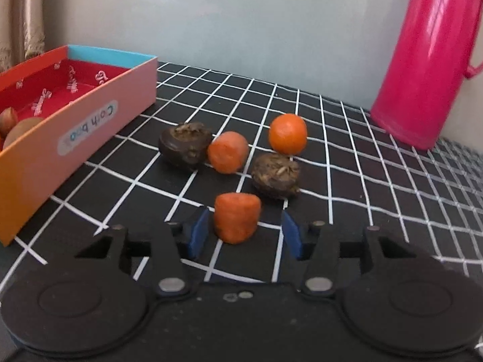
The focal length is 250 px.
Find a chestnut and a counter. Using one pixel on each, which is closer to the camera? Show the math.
Chestnut: pixel (277, 176), depth ≈ 18.8 cm
Counter: pixel (370, 194), depth ≈ 22.6 cm
Depths: 18.8 < 22.6
Closer: chestnut
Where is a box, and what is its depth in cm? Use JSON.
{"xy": [85, 124], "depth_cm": 17.3}
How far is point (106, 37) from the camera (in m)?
0.46
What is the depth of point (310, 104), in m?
0.38
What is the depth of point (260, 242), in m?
0.16
